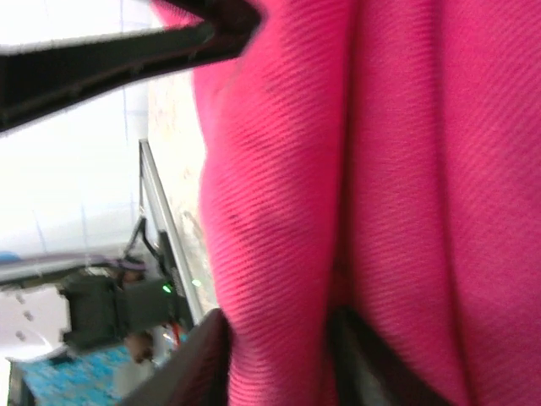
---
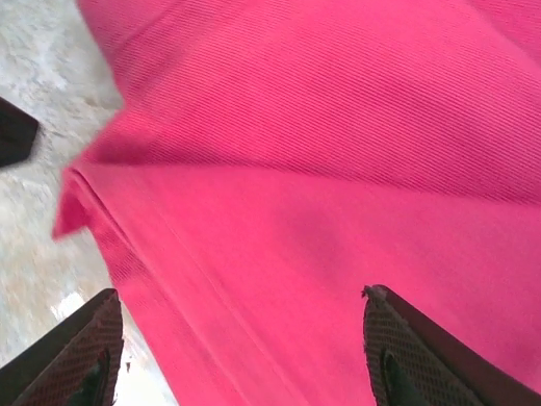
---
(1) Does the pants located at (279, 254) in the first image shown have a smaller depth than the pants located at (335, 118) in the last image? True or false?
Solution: true
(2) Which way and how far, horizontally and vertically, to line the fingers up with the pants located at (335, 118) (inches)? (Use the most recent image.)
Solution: right: 1.6 inches, then up: 0.5 inches
